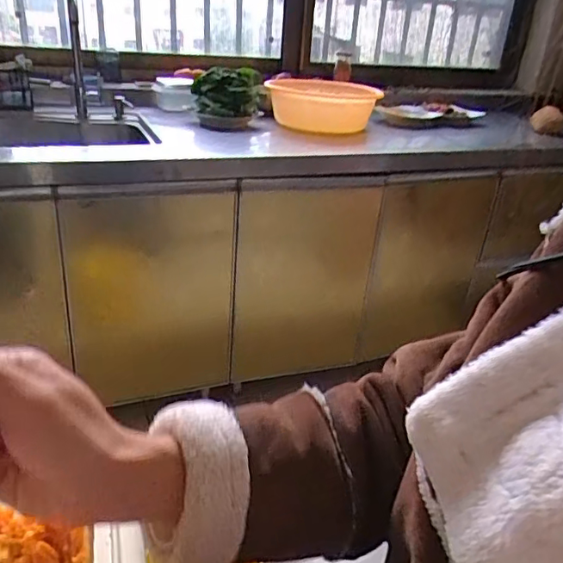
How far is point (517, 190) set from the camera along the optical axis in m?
1.564

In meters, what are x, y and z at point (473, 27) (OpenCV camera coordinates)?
(0.741, -0.985, 2.108)

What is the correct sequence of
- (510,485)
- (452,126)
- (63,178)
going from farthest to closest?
(452,126) > (63,178) > (510,485)

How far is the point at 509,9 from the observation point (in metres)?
2.094

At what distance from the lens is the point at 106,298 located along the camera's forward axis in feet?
6.282

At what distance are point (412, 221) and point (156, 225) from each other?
0.794 m

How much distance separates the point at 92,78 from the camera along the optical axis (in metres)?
1.498

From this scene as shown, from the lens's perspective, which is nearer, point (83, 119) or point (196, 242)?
point (83, 119)

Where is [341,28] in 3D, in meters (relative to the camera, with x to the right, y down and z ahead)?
(0.216, -0.912, 1.966)

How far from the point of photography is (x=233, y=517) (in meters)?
0.313

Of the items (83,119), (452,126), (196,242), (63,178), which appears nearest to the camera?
(63,178)

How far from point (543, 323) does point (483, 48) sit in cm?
215.6

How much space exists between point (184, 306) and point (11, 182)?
44.65 inches

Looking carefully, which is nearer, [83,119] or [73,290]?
[83,119]

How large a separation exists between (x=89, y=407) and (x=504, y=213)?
1.533m

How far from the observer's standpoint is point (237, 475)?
1.015 ft

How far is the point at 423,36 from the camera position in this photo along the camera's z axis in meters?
2.067

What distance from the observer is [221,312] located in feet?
7.543

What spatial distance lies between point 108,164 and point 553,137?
126.2 cm

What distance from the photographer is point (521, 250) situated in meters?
1.652

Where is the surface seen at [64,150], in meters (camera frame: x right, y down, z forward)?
(-0.441, -0.266, 1.107)

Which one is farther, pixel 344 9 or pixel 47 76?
pixel 344 9

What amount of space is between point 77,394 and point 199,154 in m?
1.006
